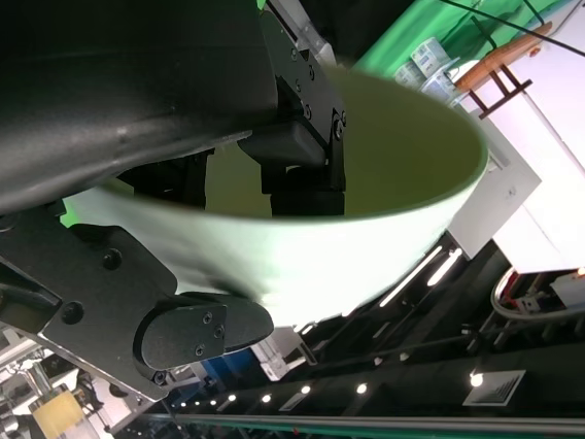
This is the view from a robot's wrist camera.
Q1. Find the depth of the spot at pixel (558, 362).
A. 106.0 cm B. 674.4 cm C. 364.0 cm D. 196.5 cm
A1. C

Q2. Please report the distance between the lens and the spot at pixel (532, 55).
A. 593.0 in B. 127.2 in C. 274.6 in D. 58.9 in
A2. D

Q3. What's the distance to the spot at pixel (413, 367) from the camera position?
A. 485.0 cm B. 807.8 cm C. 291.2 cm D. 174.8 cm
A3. A

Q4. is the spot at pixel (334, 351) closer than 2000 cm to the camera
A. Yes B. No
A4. A

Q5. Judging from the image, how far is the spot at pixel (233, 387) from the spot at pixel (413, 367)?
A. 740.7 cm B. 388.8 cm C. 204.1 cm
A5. B

